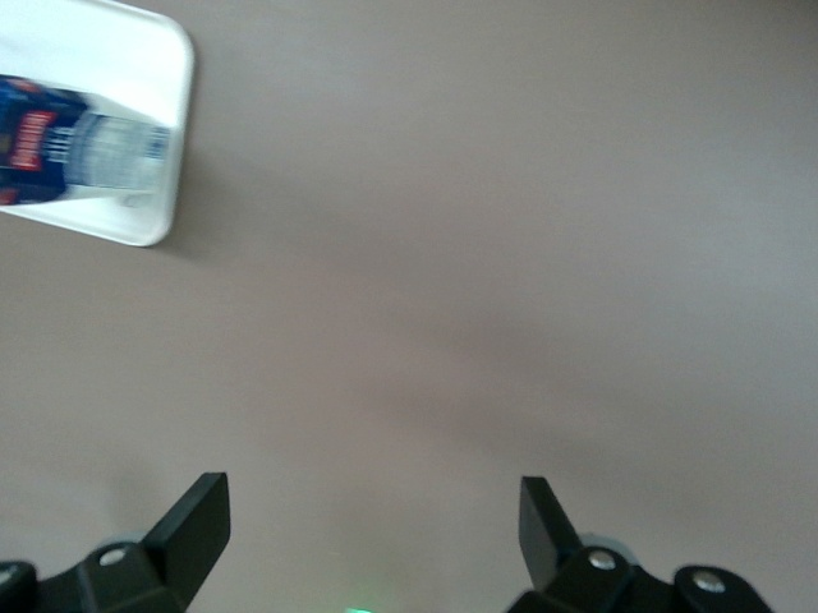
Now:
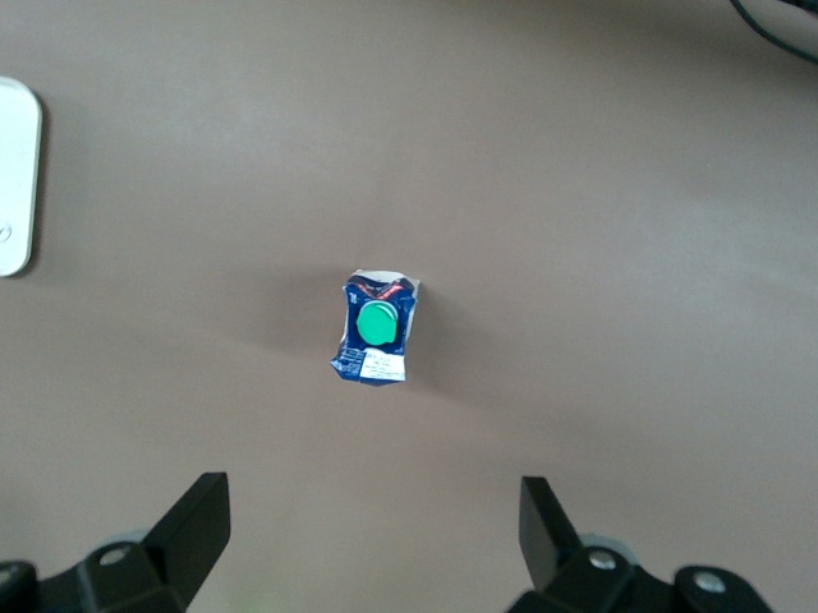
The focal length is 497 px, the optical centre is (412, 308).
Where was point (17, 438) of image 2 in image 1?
[147, 412]
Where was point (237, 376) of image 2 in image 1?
[388, 366]
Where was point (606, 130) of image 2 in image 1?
out of view
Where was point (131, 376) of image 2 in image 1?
[272, 357]
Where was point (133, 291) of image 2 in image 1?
[282, 268]
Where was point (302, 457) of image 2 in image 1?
[448, 453]
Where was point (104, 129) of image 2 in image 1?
[263, 78]
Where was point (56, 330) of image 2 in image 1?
[194, 303]
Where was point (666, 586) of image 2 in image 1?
on the gripper
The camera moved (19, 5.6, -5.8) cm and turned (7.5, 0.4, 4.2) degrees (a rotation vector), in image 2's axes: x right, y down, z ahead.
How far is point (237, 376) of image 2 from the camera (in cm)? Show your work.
In image 1: (388, 366)
Lens distortion: small
Without the rotation = (388, 366) rotated by (-7.5, -0.4, -4.2) degrees = (391, 435)
Shift in x = 391 − 237 = 154 px
Pixels from centre = 391 − 412 = -21 px
Depth = (focal length × move right − pixels from centre × move ahead) ÷ shift = (497 × 19 − (-21) × (-5.8)) ÷ 154 = (9443 − 121.8) ÷ 154 = 9321.2 ÷ 154 = 60.5 cm
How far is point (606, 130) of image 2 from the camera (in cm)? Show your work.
In image 1: out of view, so can't triangulate
Depth by eye ≈ 55.5 cm
